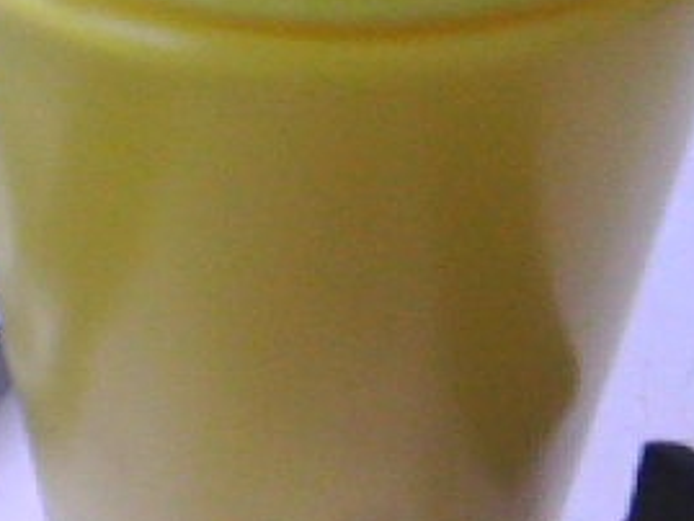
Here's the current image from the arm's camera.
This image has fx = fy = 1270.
1. Camera-wise, the spot at x=535, y=352 or the spot at x=308, y=50, which is closer? Reply in plain English.
When the spot at x=535, y=352 and the spot at x=308, y=50 are compared by distance to the camera, the closer is the spot at x=308, y=50.
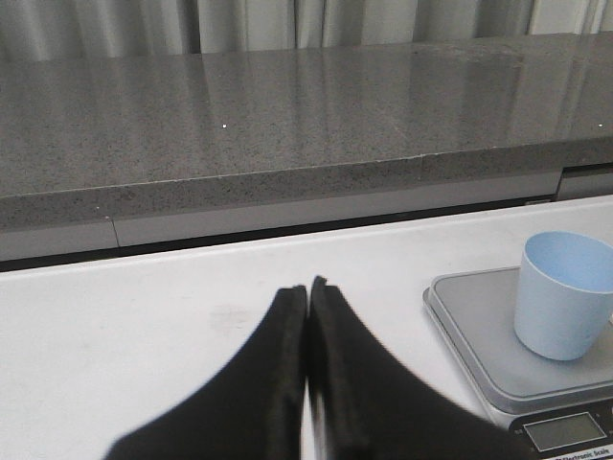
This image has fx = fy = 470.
2. Camera-wise, the spot at x=562, y=210 or the spot at x=3, y=59, which is closer? Reply in plain English.
When the spot at x=562, y=210 and the spot at x=3, y=59 are compared by distance to the camera, the closer is the spot at x=562, y=210.
